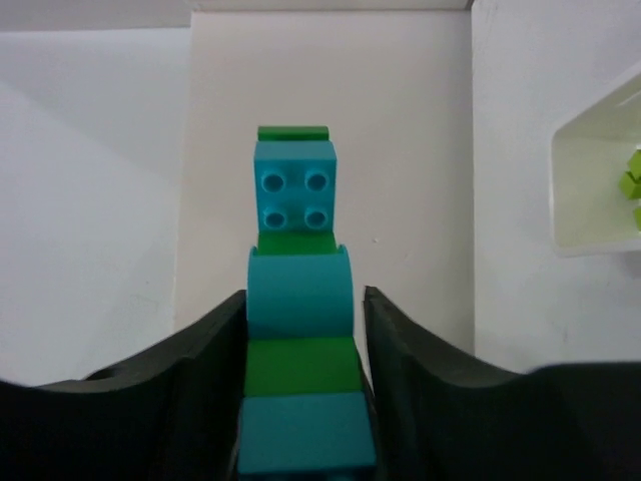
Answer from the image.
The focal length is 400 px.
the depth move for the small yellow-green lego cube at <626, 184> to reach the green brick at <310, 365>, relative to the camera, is closer
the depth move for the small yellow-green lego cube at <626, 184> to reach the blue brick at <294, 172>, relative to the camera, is closer
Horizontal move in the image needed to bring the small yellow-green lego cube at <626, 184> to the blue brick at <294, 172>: left.
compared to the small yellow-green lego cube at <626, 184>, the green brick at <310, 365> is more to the left in this shot.
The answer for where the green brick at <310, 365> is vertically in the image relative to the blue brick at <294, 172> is down.
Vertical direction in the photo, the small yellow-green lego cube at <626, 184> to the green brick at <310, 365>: down.
